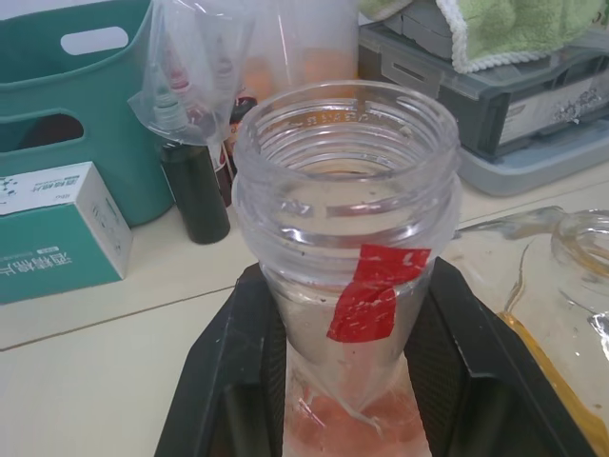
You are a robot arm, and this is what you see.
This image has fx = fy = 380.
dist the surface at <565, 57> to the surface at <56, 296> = 44 centimeters
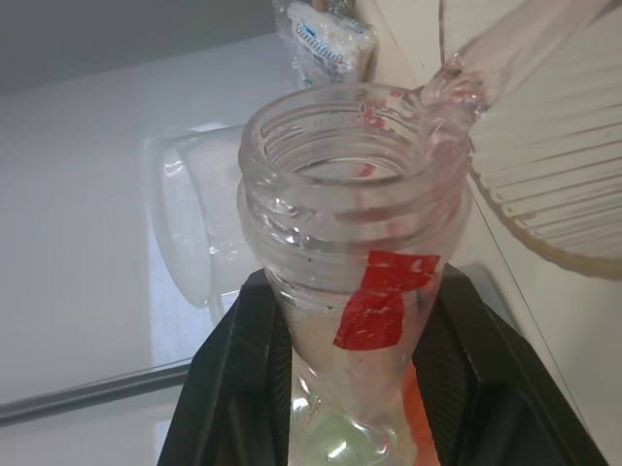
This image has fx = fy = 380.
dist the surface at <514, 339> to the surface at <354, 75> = 47 centimeters
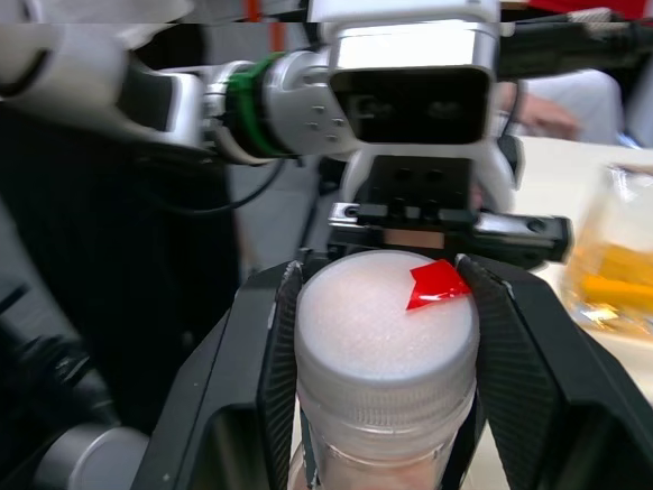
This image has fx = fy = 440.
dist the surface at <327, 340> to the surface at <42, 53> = 23 centimeters
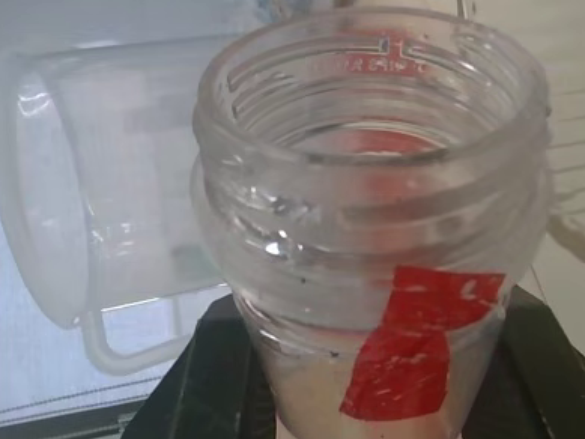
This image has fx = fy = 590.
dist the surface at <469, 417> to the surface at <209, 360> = 3 centimeters
